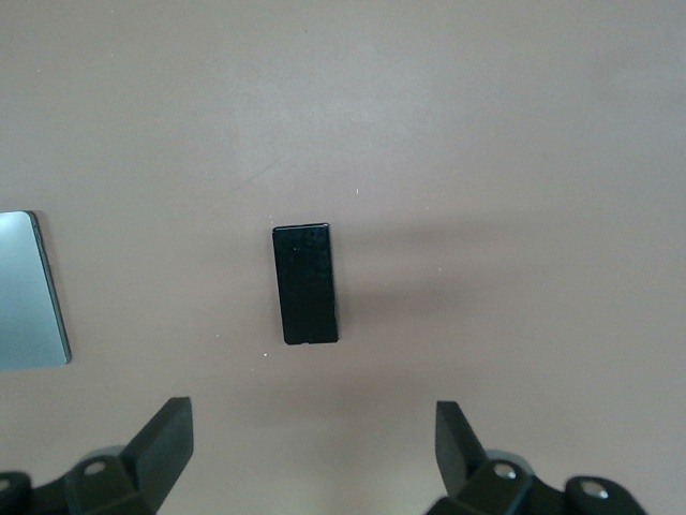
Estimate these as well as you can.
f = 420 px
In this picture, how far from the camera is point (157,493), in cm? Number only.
12.3

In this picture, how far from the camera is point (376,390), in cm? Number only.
57.2

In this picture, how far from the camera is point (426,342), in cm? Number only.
55.6

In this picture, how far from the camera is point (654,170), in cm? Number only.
50.3

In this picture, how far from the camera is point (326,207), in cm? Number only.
51.8

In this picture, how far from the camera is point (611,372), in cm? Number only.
56.3

